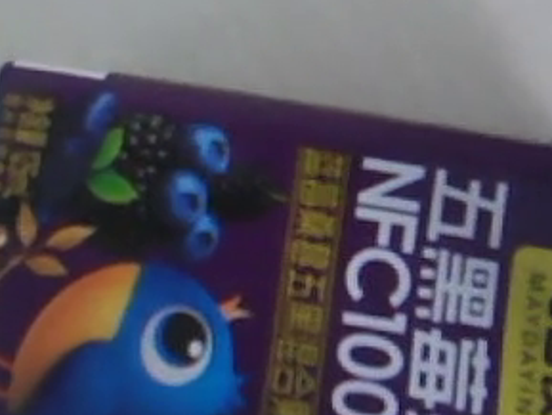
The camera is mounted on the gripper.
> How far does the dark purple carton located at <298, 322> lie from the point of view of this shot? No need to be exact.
Roughly 5in
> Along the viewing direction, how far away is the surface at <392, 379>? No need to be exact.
Roughly 5in
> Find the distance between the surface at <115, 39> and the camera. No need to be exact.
Roughly 6in
